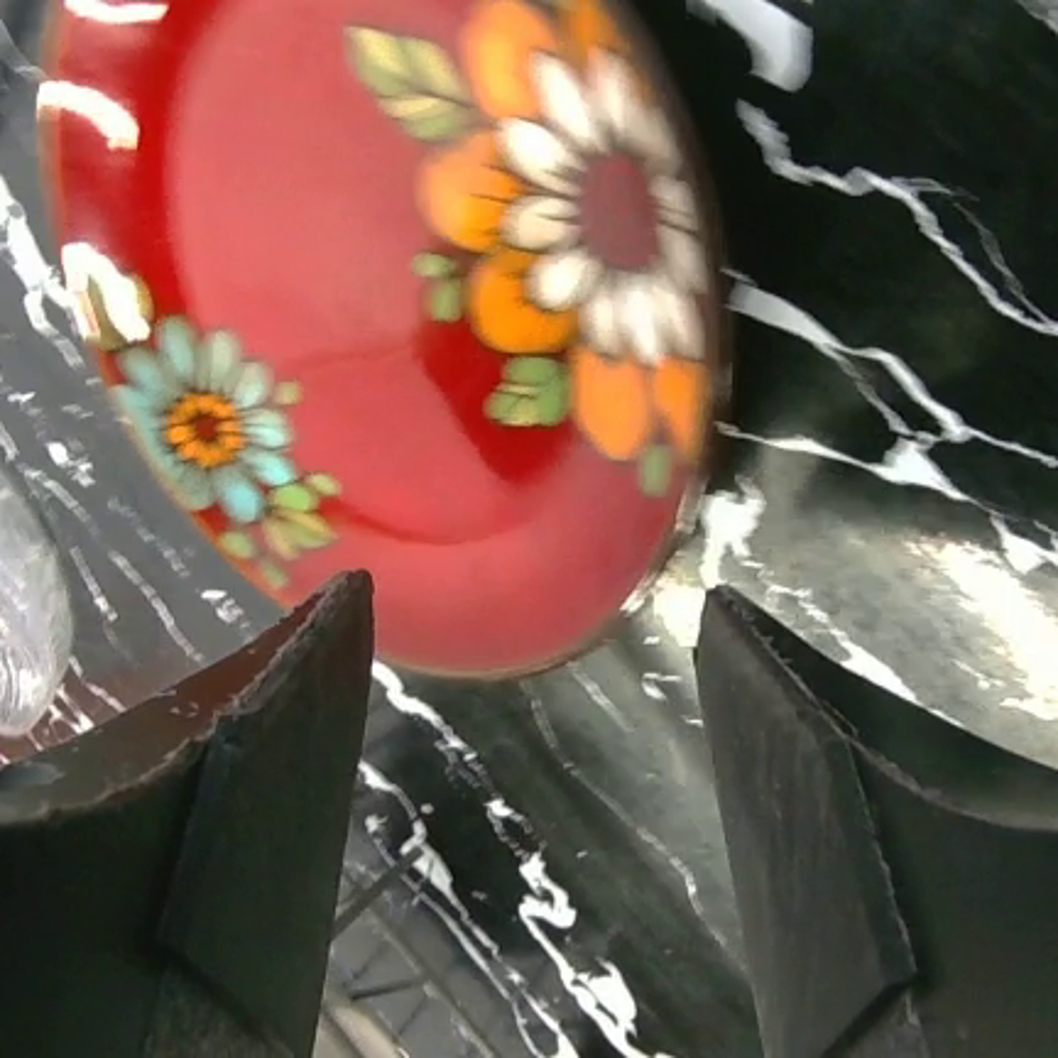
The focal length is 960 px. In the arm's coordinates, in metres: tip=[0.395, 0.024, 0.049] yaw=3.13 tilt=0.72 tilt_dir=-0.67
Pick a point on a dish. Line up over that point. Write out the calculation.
Dish: pixel (383, 251)
Spot straight below the gripper: (607, 541)
Offset right in the picture ≈ -0.054 m
Offset up in the picture ≈ 0.043 m
Picture right, in the arm's axes = (cos(yaw), sin(yaw)) = (cos(3.13), sin(3.13)) = (-1.000, 0.012)
Picture up, in the arm's axes = (-sin(yaw), cos(yaw)) = (-0.012, -1.000)
Move = offset right × picture right + offset up × picture up = -0.054 × (-1.000, 0.012) + 0.043 × (-0.012, -1.000) = (0.053, -0.044) m
Goal = tip + move = (0.395, 0.024) + (0.053, -0.044) = (0.448, -0.020) m
Distance to move = √(0.053² + (-0.044)²) = 0.069 m
Lined up before moving (within 0.02 m)? 0.069 ≥ 0.02, so no
